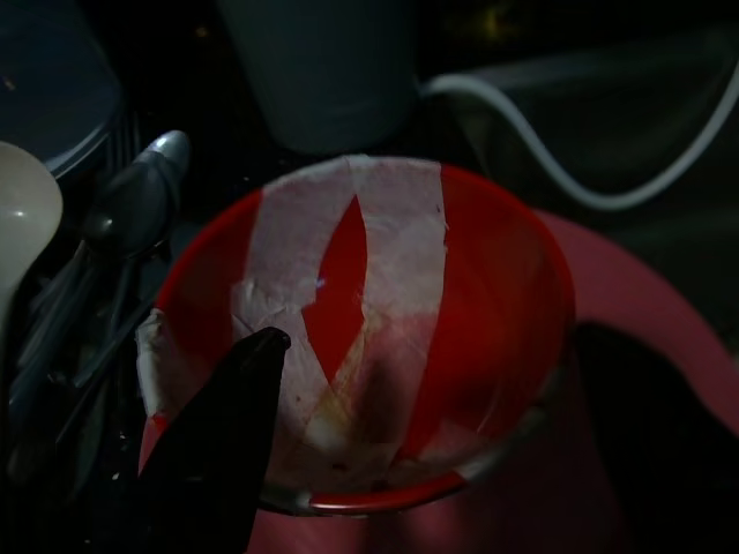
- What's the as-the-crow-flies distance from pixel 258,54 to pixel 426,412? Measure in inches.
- ~8.4 inches
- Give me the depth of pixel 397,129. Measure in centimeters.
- Depth: 31.2 centimeters.
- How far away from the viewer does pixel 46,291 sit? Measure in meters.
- I'd say 0.242 meters.
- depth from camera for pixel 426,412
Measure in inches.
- The camera is 7.1 inches from pixel 426,412.
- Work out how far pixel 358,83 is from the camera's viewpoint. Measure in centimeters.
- 27.3 centimeters.
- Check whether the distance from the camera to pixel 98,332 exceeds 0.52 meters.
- no
